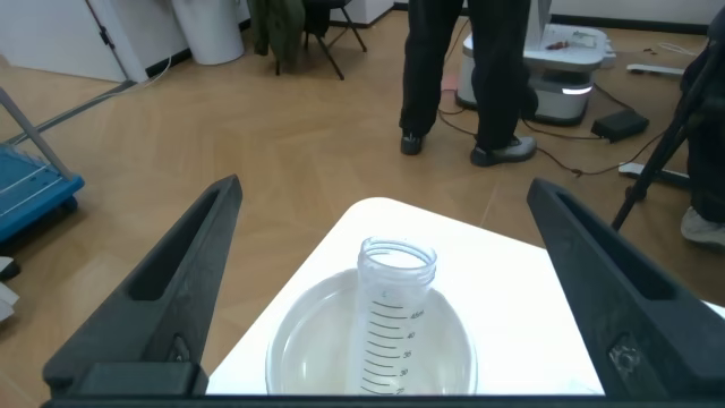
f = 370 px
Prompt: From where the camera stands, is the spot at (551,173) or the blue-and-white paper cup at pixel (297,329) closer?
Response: the blue-and-white paper cup at pixel (297,329)

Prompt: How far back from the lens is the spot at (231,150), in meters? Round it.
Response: 1.69 m

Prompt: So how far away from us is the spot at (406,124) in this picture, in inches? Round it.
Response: 58 in

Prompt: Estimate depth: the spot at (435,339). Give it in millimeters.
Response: 137 mm

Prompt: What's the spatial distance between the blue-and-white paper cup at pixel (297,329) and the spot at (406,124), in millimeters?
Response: 1386 mm

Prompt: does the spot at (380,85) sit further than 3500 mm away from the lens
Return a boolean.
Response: false

